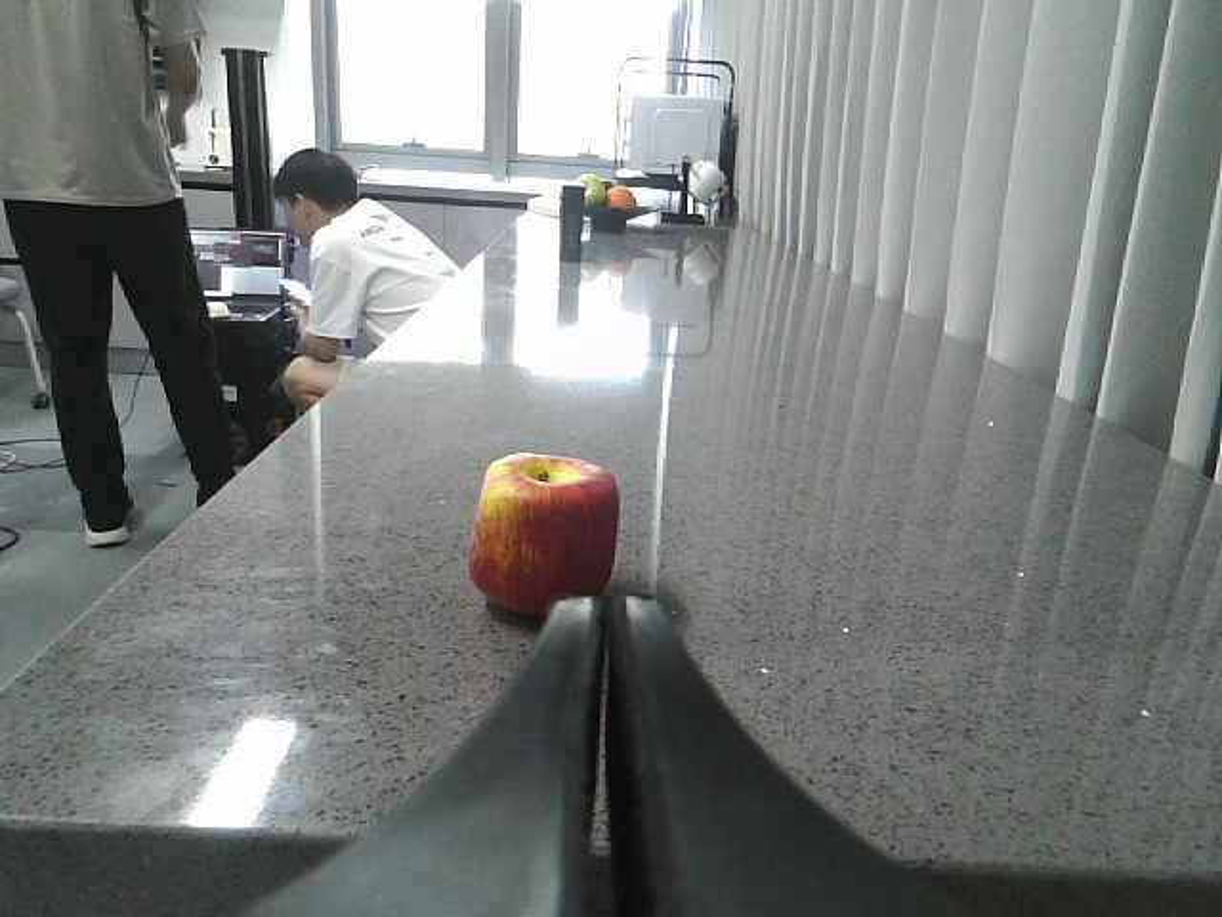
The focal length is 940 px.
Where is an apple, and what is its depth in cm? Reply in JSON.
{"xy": [545, 533], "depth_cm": 39.6}
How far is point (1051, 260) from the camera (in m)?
0.950
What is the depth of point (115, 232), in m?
2.269
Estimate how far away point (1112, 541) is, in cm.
55.7
